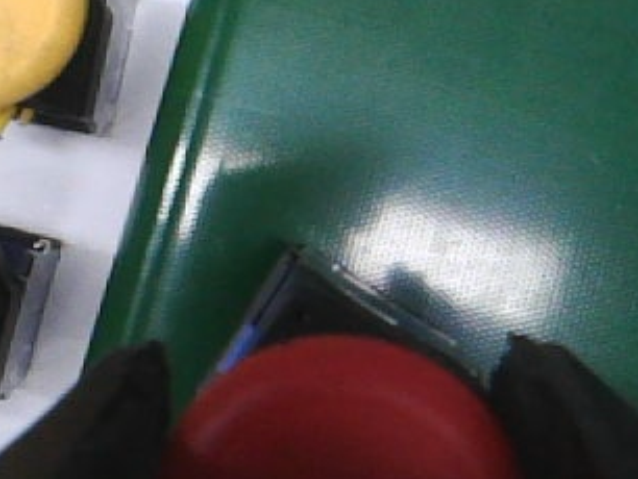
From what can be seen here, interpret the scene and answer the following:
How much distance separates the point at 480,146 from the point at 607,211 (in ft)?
0.085

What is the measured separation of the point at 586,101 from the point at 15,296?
126 millimetres

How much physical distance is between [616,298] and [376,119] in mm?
54

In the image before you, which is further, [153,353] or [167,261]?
[167,261]

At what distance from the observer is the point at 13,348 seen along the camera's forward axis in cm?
22.7

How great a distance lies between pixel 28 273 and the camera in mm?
226

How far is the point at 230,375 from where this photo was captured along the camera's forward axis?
110 millimetres

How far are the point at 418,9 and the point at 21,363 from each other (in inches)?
4.89

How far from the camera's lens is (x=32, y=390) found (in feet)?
0.817

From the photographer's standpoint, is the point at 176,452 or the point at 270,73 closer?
the point at 176,452

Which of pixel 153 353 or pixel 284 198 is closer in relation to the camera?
pixel 153 353

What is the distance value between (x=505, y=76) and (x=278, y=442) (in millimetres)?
99

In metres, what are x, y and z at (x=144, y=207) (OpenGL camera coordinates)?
(-0.031, 0.006, -0.183)

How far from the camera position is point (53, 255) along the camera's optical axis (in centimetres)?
24.2

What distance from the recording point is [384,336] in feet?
0.511

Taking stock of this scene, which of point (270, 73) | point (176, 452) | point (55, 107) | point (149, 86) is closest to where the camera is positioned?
point (176, 452)

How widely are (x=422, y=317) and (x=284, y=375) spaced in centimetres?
7.9

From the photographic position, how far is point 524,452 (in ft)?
0.370

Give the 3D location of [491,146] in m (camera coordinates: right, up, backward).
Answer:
(0.031, 0.017, -0.183)

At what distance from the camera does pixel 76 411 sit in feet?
0.338

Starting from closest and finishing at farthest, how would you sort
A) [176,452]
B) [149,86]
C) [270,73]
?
[176,452] → [270,73] → [149,86]

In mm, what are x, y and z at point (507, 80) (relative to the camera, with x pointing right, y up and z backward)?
(34, 29, -182)

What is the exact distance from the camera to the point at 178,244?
18.1 cm
